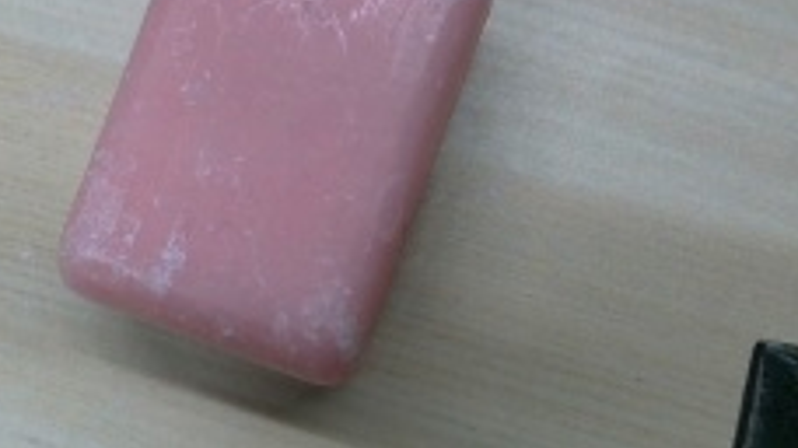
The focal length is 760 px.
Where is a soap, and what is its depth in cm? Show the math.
Location: (285, 127)
Endpoints: (131, 59), (429, 171)
Size in the image = √((429 − 131)² + (171 − 59)²) = 318 px
Physical size ≈ 5.1 cm
Depth = focal length × physical size ÷ size in the image = 760 × 5.1 ÷ 318 = 12.2 cm
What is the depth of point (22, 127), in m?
0.156
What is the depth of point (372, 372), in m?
0.145
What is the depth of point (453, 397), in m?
0.144
